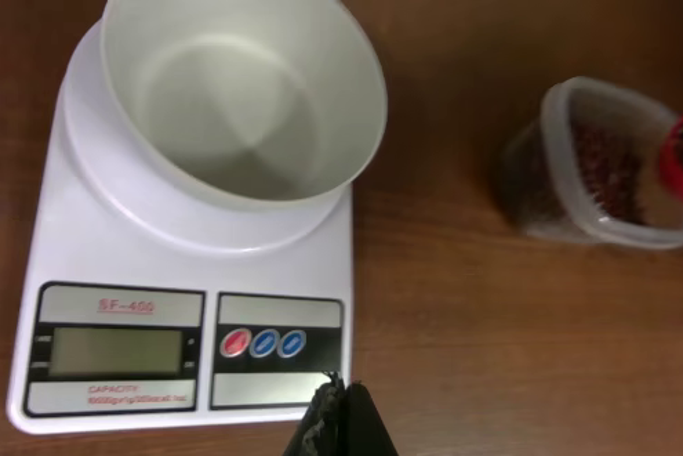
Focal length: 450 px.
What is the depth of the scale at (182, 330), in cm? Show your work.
Actual span ≈ 15.1 cm
Edges: (36, 224), (350, 269)
Span in the image = √((350 − 36)² + (269 − 224)²) = 317 px
Depth = focal length × actual span ÷ span in the image = 450 × 15.1 ÷ 317 = 21.4 cm
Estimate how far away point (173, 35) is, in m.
0.208
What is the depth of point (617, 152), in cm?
36.6
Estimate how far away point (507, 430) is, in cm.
30.3
